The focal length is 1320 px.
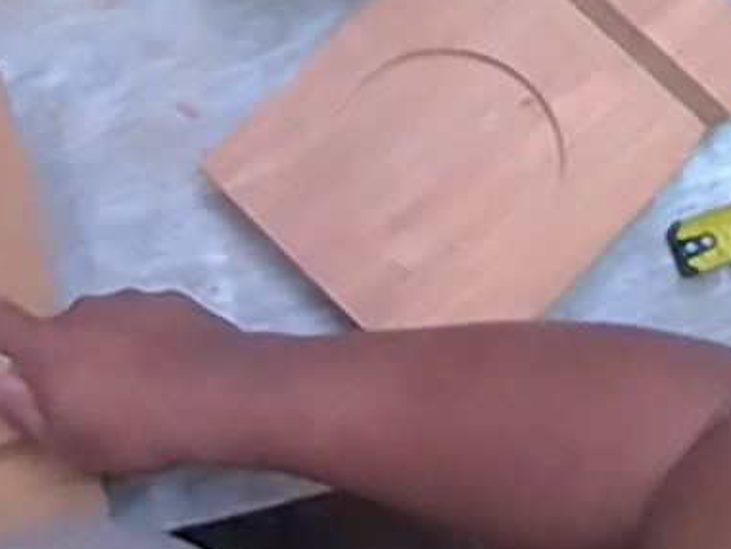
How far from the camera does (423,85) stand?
2.158 feet

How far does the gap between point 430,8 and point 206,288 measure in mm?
181

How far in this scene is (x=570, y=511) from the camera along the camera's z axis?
44.1cm

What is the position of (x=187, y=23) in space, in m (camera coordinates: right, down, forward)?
(-0.094, -0.132, 0.690)

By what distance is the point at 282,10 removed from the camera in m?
0.689

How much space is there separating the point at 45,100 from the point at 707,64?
33.9 cm

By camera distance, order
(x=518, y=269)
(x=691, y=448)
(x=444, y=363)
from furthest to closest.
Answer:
(x=518, y=269)
(x=444, y=363)
(x=691, y=448)

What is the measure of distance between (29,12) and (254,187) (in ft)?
0.530

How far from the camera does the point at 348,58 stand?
65.9cm

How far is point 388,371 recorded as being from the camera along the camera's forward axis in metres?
0.503

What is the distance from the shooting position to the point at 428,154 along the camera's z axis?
0.652 meters

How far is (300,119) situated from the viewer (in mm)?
652

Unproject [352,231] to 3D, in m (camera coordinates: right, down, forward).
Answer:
(-0.007, -0.021, 0.640)

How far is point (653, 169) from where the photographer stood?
647mm

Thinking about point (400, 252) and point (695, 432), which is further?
point (400, 252)

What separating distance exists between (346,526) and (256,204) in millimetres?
601

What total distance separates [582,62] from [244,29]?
0.581 ft

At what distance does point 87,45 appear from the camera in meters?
0.687

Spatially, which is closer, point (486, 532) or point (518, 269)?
point (486, 532)

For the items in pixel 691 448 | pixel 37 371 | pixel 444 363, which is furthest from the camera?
pixel 37 371

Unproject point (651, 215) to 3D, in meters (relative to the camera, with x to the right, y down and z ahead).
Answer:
(0.147, -0.030, 0.677)

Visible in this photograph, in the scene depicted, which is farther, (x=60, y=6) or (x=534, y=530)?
(x=60, y=6)

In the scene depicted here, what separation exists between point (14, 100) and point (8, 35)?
0.039 metres
